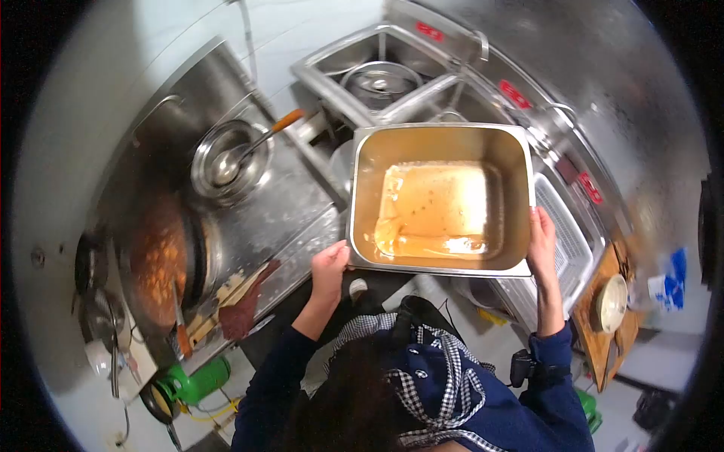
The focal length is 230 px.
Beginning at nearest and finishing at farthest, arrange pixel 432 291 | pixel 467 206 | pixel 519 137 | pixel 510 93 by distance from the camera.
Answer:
1. pixel 519 137
2. pixel 467 206
3. pixel 510 93
4. pixel 432 291

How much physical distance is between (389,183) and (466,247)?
0.747ft

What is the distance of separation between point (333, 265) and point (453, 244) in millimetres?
263

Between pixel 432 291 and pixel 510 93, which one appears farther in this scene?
pixel 432 291

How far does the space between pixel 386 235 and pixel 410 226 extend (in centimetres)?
6.1

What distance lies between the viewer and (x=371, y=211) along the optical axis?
51.7 centimetres

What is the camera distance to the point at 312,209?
0.697 meters

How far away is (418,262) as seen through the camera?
47.7 cm

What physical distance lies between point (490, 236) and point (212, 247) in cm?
85.0

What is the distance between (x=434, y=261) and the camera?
47.0 cm

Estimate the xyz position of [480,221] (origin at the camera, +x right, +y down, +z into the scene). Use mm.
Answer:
(253, -27, 460)

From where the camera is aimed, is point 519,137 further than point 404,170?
No

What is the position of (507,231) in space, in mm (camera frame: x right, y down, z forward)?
(304, -3, 426)

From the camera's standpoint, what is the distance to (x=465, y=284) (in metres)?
1.046

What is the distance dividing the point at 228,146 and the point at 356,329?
762mm

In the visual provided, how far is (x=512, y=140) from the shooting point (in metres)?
0.327

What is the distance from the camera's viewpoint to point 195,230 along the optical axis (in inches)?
26.61

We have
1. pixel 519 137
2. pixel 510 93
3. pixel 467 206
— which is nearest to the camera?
pixel 519 137

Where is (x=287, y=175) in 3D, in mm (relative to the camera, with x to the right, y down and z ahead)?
(-255, -194, 730)

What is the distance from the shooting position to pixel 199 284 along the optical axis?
685mm

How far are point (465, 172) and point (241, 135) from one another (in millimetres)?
732

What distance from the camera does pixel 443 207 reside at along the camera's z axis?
491 millimetres
